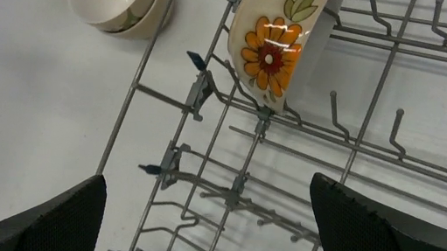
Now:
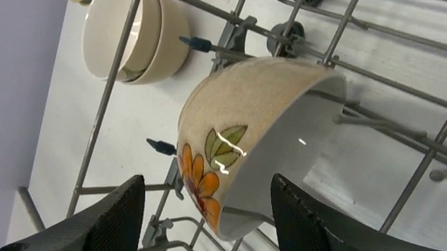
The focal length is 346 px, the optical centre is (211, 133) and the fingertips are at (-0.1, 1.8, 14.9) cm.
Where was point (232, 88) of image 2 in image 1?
out of view
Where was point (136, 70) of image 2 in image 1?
[136, 16]
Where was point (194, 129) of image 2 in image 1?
[269, 5]
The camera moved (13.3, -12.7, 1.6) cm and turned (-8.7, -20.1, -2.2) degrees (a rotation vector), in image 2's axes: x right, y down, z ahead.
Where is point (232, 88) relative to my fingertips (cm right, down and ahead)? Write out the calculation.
Same point in image 1: out of view, so can't triangulate
Depth ≈ 17.4 cm
Right of the camera = (x − centre x) × depth / focal length = (232 − 211) × 17.4 / 346 = 1.1 cm
Down from the camera = (y − centre y) × depth / focal length = (88 − 133) × 17.4 / 346 = -2.3 cm
Offset = (right, down, depth) − fingertips = (1.1, -2.3, 17.4) − (-0.1, 1.8, 14.9) = (1.2, -4.1, 2.5) cm
Would closing now pinch that exact spot? no
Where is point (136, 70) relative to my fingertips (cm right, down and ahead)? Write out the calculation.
Same point in image 1: (136, 16)
Lens distortion: small
Corrected for the turn = (136, 16) rotated by (8.7, 20.1, 2.2) degrees = (264, -45)
Parallax in x = 264 − 136 = 128 px
Pixels from centre = 264 − 211 = 53 px
Depth = (focal length × move right − pixels from centre × move ahead) / parallax = (346 × 13.3 − 53 × 1.6) / 128 = (4601.8 − 84.8) / 128 = 4517 / 128 = 35.3 cm
Right of the camera ≈ -7.8 cm
Down from the camera ≈ -6.4 cm
Offset = (right, down, depth) − fingertips = (-7.8, -6.4, 35.3) − (-0.1, 1.8, 14.9) = (-7.7, -8.2, 20.4) cm
Would closing now pinch that exact spot? no
